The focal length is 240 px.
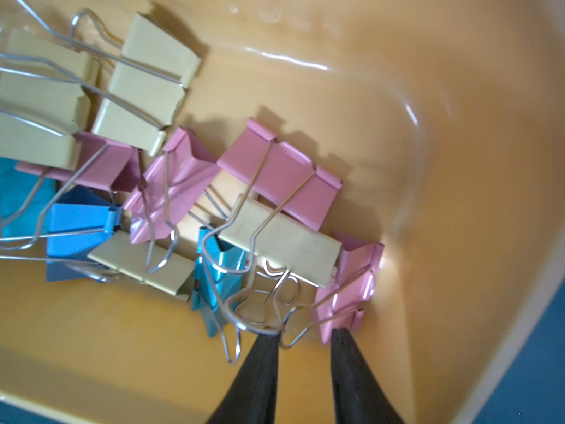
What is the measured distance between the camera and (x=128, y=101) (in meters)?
0.11

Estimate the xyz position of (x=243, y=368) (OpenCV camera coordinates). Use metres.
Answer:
(-0.011, 0.043, 0.072)

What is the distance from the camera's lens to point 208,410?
0.11m

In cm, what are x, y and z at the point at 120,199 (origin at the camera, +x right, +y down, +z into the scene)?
(-9.0, -0.7, 14.0)

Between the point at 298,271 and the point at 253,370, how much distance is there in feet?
0.14

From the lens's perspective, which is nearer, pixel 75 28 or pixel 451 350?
pixel 451 350

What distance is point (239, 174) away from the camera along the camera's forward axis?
108mm

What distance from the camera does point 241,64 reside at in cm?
11.0

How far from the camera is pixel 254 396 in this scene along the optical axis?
62mm

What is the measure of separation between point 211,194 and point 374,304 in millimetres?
103

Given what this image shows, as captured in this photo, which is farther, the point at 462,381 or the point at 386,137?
the point at 386,137

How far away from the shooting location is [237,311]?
0.14 metres

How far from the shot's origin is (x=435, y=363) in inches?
3.28

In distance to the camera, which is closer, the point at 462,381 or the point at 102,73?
the point at 462,381

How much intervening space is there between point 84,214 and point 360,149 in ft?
0.48

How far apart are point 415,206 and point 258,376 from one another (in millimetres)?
94

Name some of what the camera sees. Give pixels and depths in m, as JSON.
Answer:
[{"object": "pink clip", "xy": [349, 278], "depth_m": 0.116}]

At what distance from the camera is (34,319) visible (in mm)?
129
